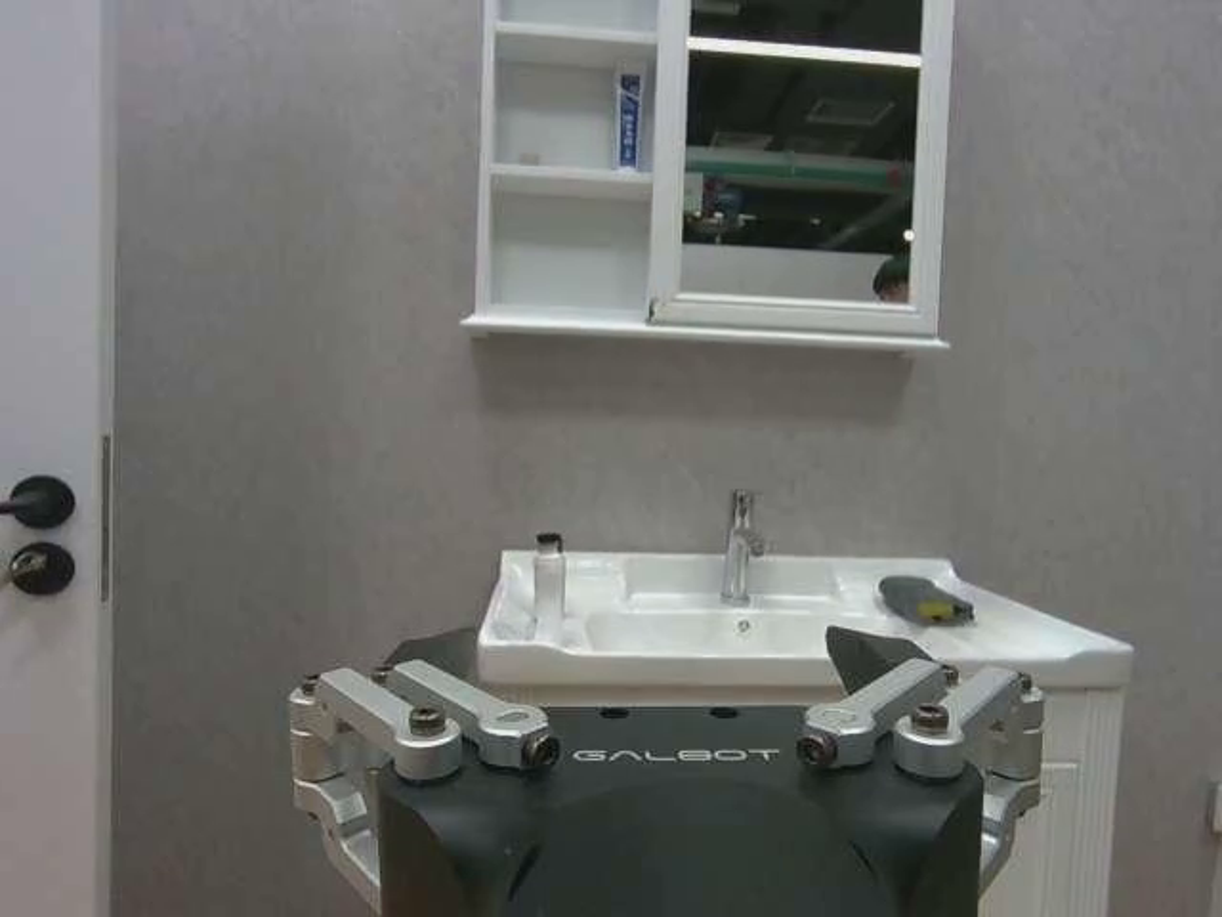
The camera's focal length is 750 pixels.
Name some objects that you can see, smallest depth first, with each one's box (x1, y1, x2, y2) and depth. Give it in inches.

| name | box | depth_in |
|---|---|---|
| black door handle | [0, 476, 76, 529] | 27.6 |
| white door | [0, 0, 113, 917] | 28.0 |
| clear bottle | [535, 533, 567, 644] | 37.4 |
| white sink | [477, 552, 1132, 688] | 47.2 |
| white mirror cabinet | [464, 0, 953, 352] | 48.1 |
| blue toothpaste box | [615, 63, 645, 170] | 48.7 |
| chrome faucet | [722, 489, 768, 608] | 49.4 |

